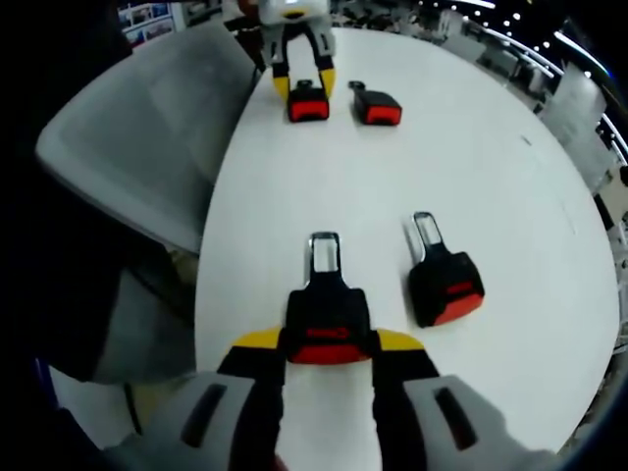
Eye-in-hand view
Q1. closer one? pixel (364, 177) / pixel (304, 365)
[a] pixel (364, 177)
[b] pixel (304, 365)
A1. [b]

Q2. Find the distance between pixel (374, 118) and the camera.
[a] 5.6cm
[b] 21.3cm
[c] 13.6cm
[d] 8.7cm
A2. [b]

Q3. Depth estimate for pixel (435, 185), please.
[a] 10.4cm
[b] 32.2cm
[c] 18.3cm
A3. [c]

Q4. Can you tell how far pixel (223, 236) is from the camera?
[a] 33.7cm
[b] 16.2cm
A4. [b]

Q5. Is pixel (197, 238) less than 9cm from the camera?
[a] No
[b] Yes
A5. [a]

